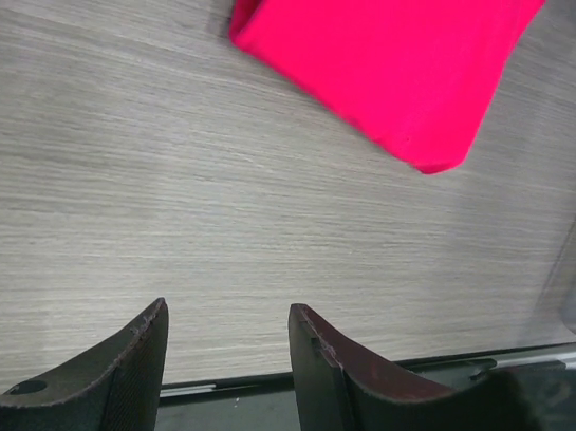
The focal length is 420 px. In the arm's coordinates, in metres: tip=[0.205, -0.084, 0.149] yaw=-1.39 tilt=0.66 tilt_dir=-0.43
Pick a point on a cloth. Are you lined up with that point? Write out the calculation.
Cloth: pixel (410, 71)
Going straight down, the gripper lands at: (146, 217)
Offset right in the picture: about 0.182 m
Offset up in the picture: about 0.092 m
Picture right, in the arm's axes = (cos(yaw), sin(yaw)) = (cos(-1.39), sin(-1.39)) = (0.180, -0.984)
Picture up, in the arm's axes = (-sin(yaw), cos(yaw)) = (0.984, 0.180)
Move = offset right * picture right + offset up * picture up = 0.182 * (0.180, -0.984) + 0.092 * (0.984, 0.180) = (0.123, -0.163) m
Goal = tip + move = (0.205, -0.084) + (0.123, -0.163) = (0.328, -0.247) m
Distance to move = sqrt(0.123^2 + (-0.163)^2) = 0.204 m
Lined up (within 0.02 m)? 0.204 >= 0.02, so no
